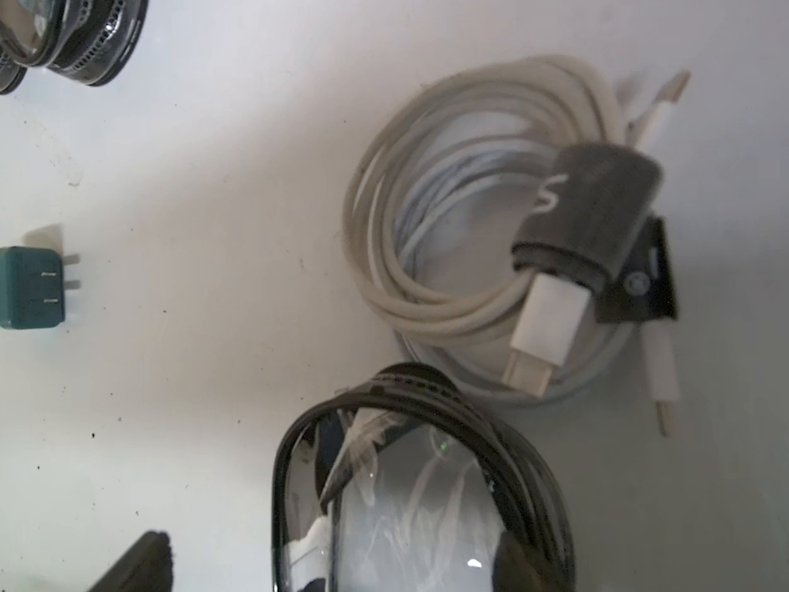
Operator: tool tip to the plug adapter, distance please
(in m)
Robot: 0.214 metres.
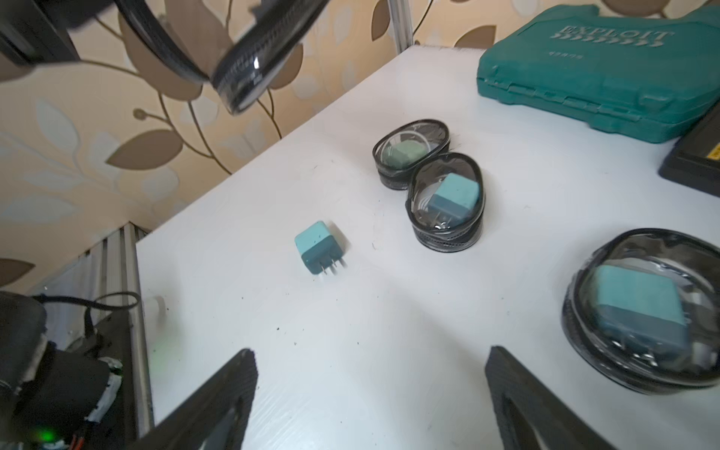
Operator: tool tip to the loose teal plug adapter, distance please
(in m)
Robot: 0.189 metres.
